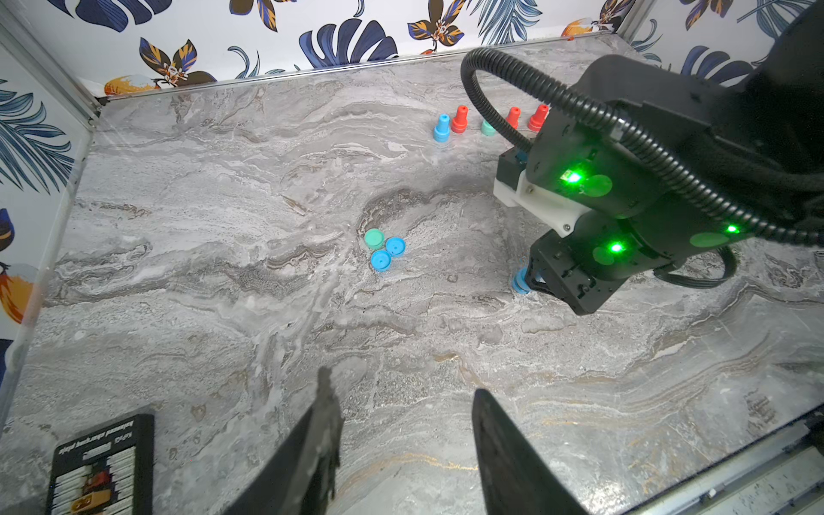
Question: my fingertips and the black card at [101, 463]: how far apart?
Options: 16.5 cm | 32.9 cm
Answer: 32.9 cm

